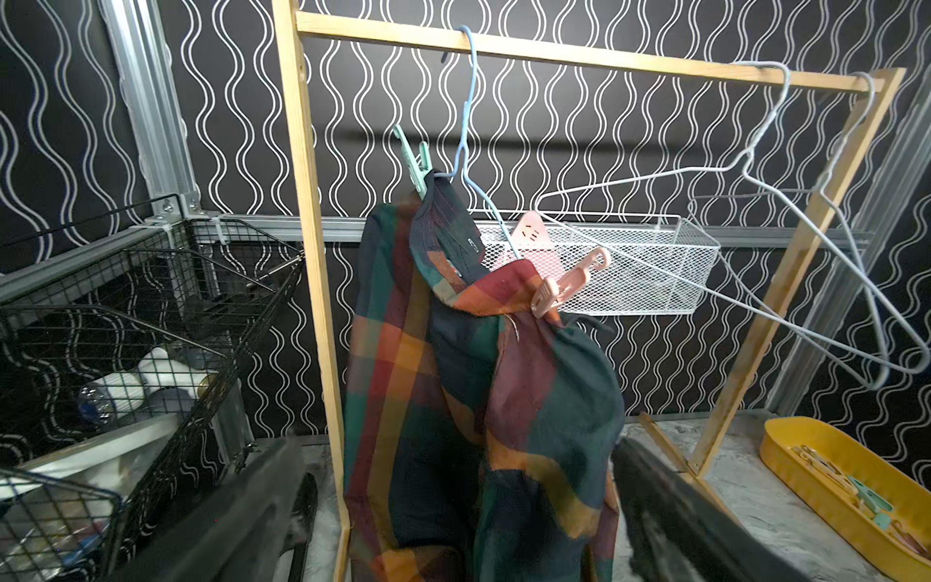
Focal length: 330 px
the on-screen vertical direction for getting the wooden rack near [296, 23] to the mint clothespin near [418, 170] is down
In this photo, the way the wooden rack near [296, 23] must go, left or right, to reach the pink clothespin near [554, 292] is right.
In image terms, the vertical direction the pink clothespin near [554, 292] must move to reach the mint clothespin near [418, 170] is up.
The correct sideways move for the gripper to line up with the mint clothespin near [418, 170] is to the left.
